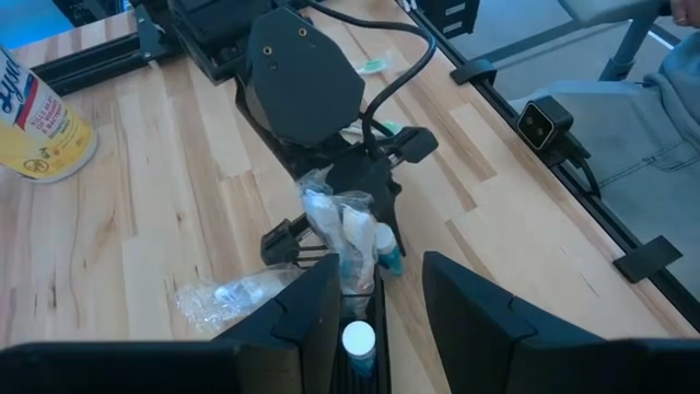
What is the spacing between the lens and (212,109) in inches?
20.44

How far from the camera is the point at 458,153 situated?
1.417 feet

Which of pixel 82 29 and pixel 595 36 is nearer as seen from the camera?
pixel 82 29

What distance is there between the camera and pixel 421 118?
0.466m

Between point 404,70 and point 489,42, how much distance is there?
55.48 inches

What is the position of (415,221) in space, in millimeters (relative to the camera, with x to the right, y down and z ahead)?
(70, 24, 393)

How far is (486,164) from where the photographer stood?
16.55 inches

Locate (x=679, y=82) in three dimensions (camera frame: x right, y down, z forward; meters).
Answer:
(0.546, -0.196, 0.585)

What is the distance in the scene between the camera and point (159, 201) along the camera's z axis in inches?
17.53

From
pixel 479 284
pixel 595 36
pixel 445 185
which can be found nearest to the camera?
pixel 479 284

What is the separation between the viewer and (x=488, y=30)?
1.716 meters

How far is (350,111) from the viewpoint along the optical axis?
0.215 meters

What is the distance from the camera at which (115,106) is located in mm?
548

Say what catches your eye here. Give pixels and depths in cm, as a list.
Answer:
- white lid [359,338]: 23.9 cm

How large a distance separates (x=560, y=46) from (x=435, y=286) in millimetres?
1917

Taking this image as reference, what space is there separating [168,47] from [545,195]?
1.952 ft

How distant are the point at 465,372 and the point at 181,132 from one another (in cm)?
52.1

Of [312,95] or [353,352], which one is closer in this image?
[312,95]
